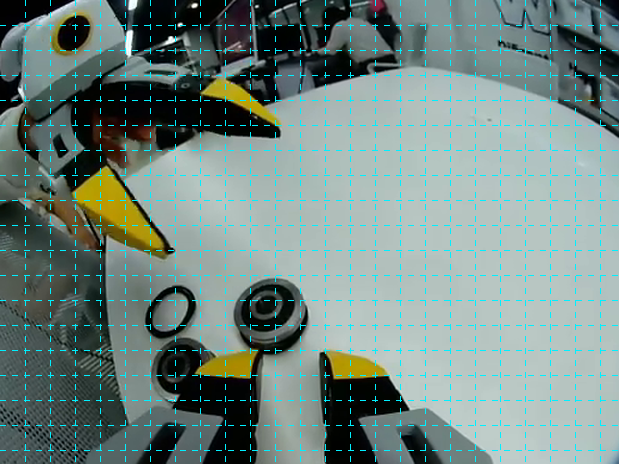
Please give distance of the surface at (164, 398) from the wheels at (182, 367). roughly 0.9 inches
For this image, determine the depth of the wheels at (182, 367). 4.4 inches from the camera.
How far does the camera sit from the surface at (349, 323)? Approximately 5.6 inches.
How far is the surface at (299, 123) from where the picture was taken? 16.5 inches, roughly.
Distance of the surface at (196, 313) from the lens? The depth is 6.4 inches.
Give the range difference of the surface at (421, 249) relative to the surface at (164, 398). That's about 2.8 inches.
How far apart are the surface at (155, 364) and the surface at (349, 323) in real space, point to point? Just about 4.6 inches.
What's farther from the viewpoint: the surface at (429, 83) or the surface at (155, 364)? The surface at (429, 83), by depth.
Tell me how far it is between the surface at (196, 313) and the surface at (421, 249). I'd say 6.6 inches.
